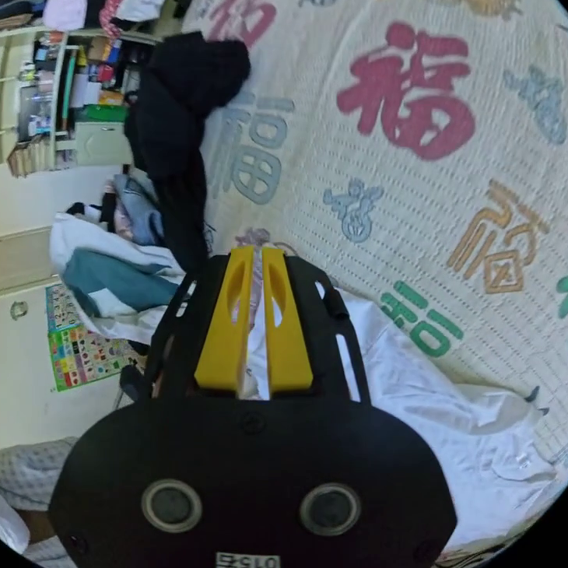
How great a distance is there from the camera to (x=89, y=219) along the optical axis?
285mm

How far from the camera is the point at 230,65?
16.7cm

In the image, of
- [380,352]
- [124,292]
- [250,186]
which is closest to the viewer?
[380,352]

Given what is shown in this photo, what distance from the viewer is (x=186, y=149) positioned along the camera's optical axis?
254 mm

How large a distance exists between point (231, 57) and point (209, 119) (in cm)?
11.1

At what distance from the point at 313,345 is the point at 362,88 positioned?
0.203 meters

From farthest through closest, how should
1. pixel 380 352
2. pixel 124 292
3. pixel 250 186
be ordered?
1. pixel 124 292
2. pixel 250 186
3. pixel 380 352

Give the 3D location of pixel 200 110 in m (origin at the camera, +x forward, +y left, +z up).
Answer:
(0.216, 0.105, 0.226)

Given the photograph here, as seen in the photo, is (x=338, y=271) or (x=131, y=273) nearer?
(x=338, y=271)

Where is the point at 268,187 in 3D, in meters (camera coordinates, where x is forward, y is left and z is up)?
(0.234, 0.017, 0.108)

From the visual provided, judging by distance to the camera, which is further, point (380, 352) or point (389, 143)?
point (380, 352)

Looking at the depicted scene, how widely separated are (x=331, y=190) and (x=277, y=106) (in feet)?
0.378

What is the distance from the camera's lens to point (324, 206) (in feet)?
0.654

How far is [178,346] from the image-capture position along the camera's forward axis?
6.7cm

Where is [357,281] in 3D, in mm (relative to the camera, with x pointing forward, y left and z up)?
(204, -69, 2)

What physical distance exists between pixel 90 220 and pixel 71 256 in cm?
7.5

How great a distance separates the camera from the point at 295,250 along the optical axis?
0.238 meters

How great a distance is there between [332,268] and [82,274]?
40.7cm

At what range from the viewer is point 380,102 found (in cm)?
13.3

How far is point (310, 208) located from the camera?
21.0cm

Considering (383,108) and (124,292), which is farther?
(124,292)

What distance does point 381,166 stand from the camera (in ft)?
0.511

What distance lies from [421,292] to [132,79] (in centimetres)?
220.3
